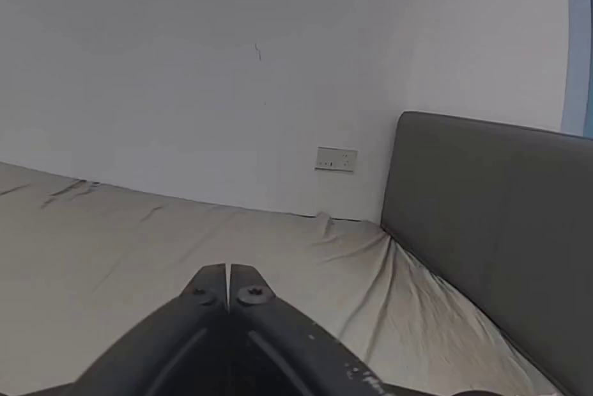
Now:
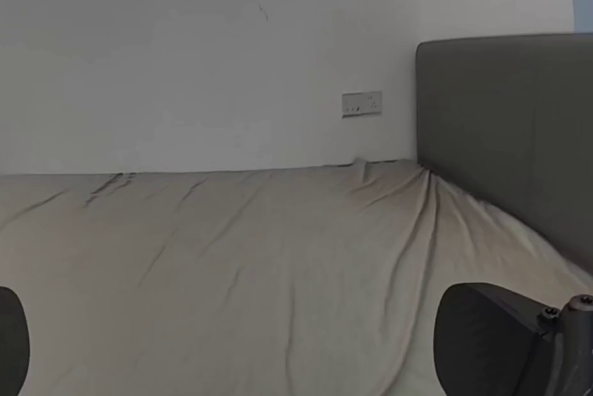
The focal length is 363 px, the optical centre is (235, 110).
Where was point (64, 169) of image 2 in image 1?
[29, 163]
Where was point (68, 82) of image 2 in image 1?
[51, 77]
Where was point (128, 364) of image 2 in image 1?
[63, 380]
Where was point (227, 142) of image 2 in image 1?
[196, 172]
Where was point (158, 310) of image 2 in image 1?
[100, 331]
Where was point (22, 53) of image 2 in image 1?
[12, 37]
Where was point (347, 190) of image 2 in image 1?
[307, 243]
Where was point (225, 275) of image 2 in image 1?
hidden
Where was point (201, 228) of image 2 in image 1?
[156, 254]
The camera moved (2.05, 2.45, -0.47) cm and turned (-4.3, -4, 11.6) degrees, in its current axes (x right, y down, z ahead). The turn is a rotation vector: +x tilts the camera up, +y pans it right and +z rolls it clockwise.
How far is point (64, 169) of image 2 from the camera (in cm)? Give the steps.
In image 1: (29, 163)
Lens distortion: too large to triangulate
Estimated depth ≈ 152.2 cm
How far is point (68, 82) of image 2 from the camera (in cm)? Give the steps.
In image 1: (51, 77)
Lens distortion: too large to triangulate
Estimated depth ≈ 146.5 cm
